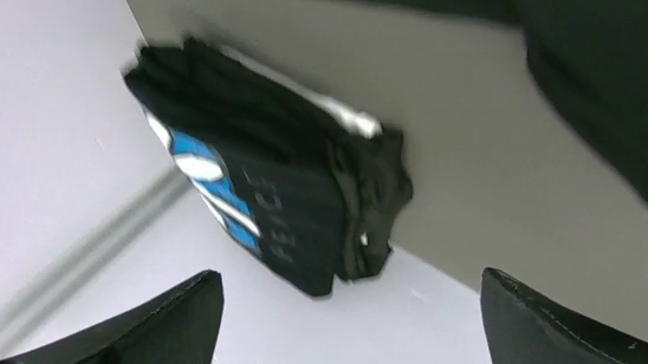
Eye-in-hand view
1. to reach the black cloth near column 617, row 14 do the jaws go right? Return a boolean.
True
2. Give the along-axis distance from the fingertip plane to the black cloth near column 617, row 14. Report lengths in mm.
About 87 mm
